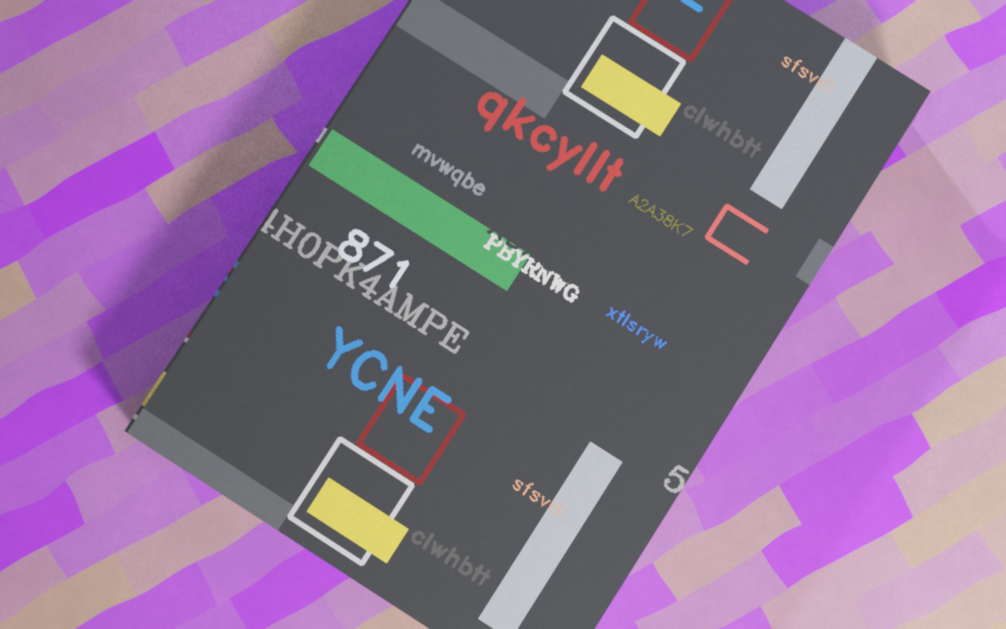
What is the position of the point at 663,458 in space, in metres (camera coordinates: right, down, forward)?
(0.039, 0.035, 0.460)

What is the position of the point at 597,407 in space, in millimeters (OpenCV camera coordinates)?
(23, 22, 461)

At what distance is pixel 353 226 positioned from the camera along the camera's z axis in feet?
1.529

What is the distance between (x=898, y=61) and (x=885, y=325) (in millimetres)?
68

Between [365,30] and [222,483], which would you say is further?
[365,30]

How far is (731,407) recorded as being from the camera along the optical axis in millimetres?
462

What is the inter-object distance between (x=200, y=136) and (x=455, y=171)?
0.230 feet

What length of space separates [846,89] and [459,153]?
0.097 metres

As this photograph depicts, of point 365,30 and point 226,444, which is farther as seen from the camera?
point 365,30

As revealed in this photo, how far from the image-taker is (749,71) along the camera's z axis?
0.471 m

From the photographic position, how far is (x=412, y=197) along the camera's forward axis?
467mm

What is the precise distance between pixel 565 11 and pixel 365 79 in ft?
0.171

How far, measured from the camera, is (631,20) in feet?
1.548

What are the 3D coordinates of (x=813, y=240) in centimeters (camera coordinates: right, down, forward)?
(7.6, -1.8, 46.6)

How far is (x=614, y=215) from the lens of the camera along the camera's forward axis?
0.467 metres

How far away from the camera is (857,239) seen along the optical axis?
0.488 m

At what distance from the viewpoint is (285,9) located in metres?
0.493

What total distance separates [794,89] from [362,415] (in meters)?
0.133

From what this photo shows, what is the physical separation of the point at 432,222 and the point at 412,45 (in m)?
0.044

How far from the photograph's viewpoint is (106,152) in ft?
1.604
